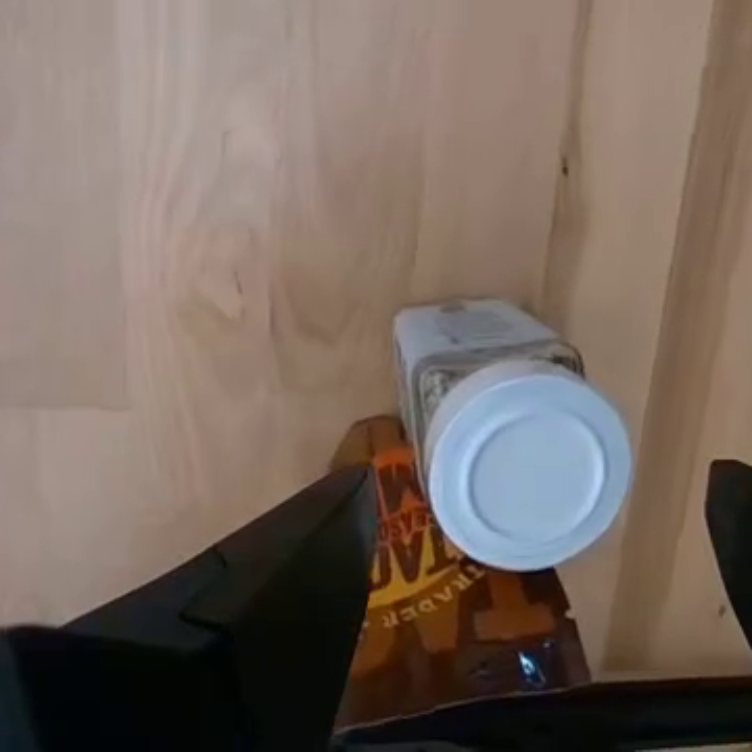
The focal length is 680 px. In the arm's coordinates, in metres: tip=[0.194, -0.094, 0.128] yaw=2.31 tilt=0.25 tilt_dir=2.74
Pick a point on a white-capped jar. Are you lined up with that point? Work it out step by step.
White-capped jar: pixel (517, 429)
Spot straight below the gripper: (491, 442)
Offset right in the image ≈ 0.006 m
Offset up in the image ≈ 0.002 m
Image right, in the arm's axes = (cos(yaw), sin(yaw)) = (cos(2.31), sin(2.31)) = (-0.674, 0.739)
Image up, in the arm's axes = (-sin(yaw), cos(yaw)) = (-0.739, -0.674)
Move = offset right × image right + offset up × image up = 0.006 × (-0.674, 0.739) + 0.002 × (-0.739, -0.674) = (-0.006, 0.003) m
Target = tip + move = (0.194, -0.094) + (-0.006, 0.003) = (0.188, -0.091) m
Length of the move = √((-0.006)² + 0.003²) = 0.007 m
Lined up (within 0.02 m)? 0.007 < 0.02, so yes
